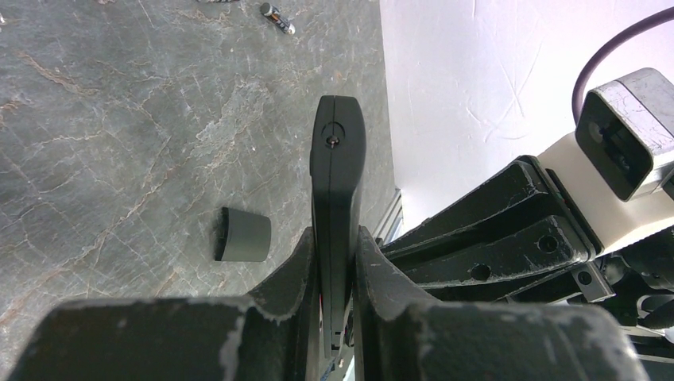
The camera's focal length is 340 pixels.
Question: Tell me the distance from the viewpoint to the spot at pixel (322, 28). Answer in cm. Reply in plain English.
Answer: It's 40.0 centimeters away.

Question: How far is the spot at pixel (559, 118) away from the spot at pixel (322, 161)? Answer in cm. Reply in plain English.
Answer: My estimate is 69.3 centimeters.

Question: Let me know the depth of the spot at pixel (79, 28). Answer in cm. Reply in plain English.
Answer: The camera is 15.7 centimeters from the spot at pixel (79, 28).

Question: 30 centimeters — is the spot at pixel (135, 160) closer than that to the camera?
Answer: yes

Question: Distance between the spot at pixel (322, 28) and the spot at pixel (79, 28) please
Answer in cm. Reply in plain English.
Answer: I get 28.6 centimeters.

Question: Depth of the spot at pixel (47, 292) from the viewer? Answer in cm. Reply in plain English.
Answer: Looks like 14.6 centimeters.

